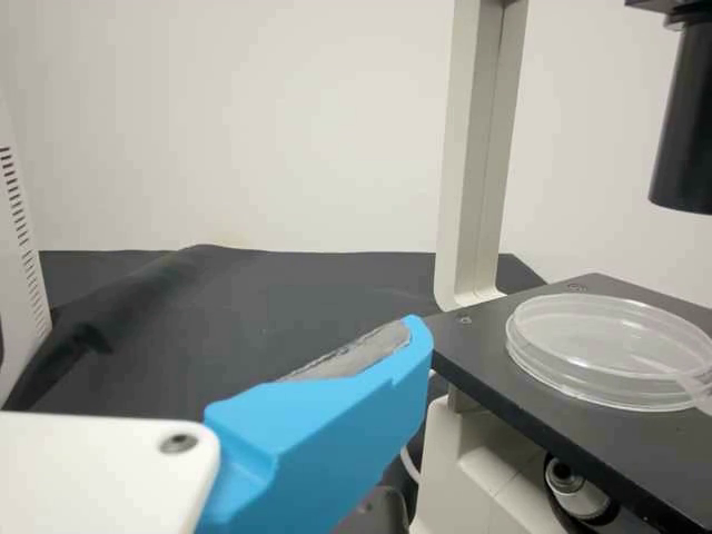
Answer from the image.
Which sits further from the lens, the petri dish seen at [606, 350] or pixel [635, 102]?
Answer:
Pixel [635, 102] is deeper.
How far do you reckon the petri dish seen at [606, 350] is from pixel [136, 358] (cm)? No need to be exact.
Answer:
About 45 centimetres.
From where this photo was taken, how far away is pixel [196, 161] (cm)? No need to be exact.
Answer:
It's roughly 81 centimetres from the lens.
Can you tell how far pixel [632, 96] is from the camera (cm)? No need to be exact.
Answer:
Roughly 70 centimetres.
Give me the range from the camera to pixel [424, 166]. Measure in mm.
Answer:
Roughly 795 millimetres from the viewpoint.
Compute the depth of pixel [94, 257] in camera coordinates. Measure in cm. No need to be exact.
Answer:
It's 83 centimetres away.
